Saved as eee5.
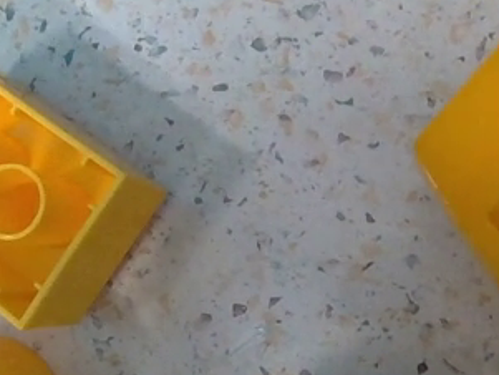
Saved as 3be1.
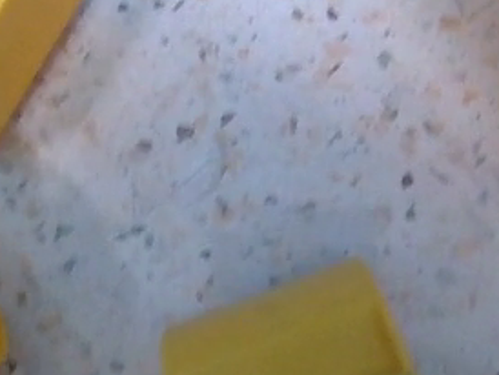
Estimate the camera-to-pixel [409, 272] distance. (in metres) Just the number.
0.11
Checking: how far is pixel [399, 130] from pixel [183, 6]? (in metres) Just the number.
0.04
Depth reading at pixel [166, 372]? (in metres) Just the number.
0.10
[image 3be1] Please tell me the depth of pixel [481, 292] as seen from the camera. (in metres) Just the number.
0.11
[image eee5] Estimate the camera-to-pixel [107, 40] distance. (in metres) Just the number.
0.14
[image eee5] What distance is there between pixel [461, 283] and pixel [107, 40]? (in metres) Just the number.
0.09
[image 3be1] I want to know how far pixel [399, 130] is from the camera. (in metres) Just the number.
0.11
